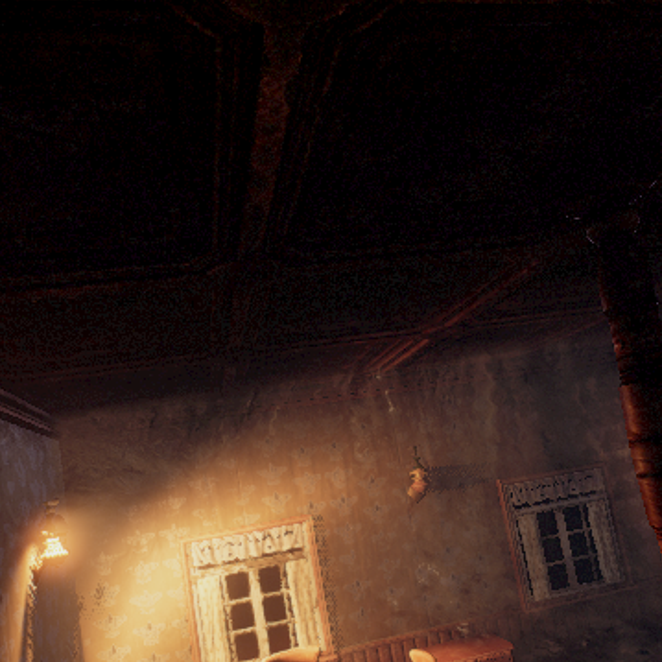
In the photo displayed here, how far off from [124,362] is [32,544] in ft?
6.46

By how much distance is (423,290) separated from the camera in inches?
156

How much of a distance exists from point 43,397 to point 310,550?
3382 millimetres

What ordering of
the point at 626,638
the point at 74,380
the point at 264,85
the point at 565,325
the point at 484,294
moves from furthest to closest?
the point at 626,638 → the point at 565,325 → the point at 74,380 → the point at 484,294 → the point at 264,85

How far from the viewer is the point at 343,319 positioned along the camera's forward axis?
434 centimetres

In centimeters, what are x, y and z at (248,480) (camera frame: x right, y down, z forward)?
(-98, 178, 678)

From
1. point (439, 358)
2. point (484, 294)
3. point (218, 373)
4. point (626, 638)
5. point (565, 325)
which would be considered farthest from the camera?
point (626, 638)

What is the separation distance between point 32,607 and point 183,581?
75.3 inches

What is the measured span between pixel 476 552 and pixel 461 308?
153 inches

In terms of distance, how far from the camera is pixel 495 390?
7729 mm

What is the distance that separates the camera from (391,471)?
7.15 m

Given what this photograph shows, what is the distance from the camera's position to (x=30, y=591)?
4.62 metres

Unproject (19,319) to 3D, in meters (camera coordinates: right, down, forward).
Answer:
(-1.68, -0.05, 3.19)

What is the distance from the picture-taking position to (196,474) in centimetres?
668

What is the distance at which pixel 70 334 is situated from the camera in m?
3.58

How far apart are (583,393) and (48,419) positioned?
6.61 m

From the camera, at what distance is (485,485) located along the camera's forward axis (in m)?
7.34

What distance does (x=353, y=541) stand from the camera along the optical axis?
6.81 metres

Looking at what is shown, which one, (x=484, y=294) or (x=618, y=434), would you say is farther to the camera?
(x=618, y=434)

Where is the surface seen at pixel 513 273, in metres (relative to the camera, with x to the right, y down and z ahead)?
(1.19, -0.35, 3.96)

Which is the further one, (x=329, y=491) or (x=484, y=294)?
(x=329, y=491)

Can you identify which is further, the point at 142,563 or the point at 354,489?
the point at 354,489

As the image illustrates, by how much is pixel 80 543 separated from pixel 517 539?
5214 millimetres
